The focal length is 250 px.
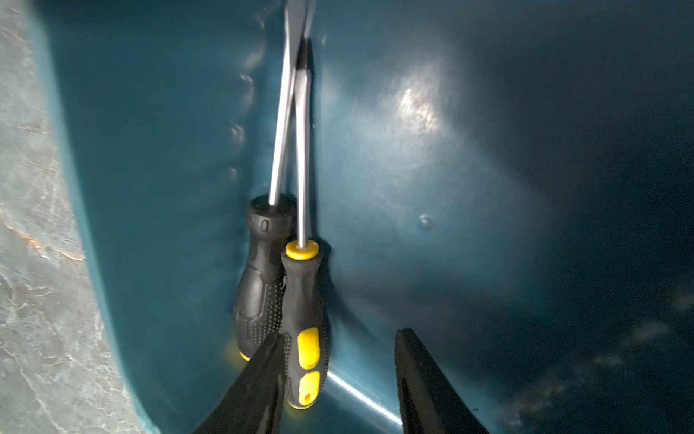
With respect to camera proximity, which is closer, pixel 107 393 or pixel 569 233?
pixel 569 233

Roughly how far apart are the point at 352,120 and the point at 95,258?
0.087m

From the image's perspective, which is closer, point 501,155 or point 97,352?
point 501,155

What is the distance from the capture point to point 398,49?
0.077 metres

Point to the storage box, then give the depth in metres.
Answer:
(159,147), 0.070 metres

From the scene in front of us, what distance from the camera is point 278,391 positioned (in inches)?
3.57

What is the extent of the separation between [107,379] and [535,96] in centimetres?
26.7

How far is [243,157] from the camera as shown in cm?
9.9

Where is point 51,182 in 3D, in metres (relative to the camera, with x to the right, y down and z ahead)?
(-0.205, -0.022, 0.164)

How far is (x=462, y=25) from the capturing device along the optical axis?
0.072 m

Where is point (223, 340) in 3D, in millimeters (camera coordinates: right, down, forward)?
(-60, 55, 120)

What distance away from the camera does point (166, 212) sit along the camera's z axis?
0.265ft

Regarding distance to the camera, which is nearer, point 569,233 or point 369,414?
point 569,233

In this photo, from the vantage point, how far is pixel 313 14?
0.257ft

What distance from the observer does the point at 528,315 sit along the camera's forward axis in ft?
0.325

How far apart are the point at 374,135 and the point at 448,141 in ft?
0.082

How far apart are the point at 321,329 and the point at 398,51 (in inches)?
4.15

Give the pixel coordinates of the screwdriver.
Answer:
[303, 302]

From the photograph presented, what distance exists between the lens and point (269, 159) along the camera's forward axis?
0.344ft
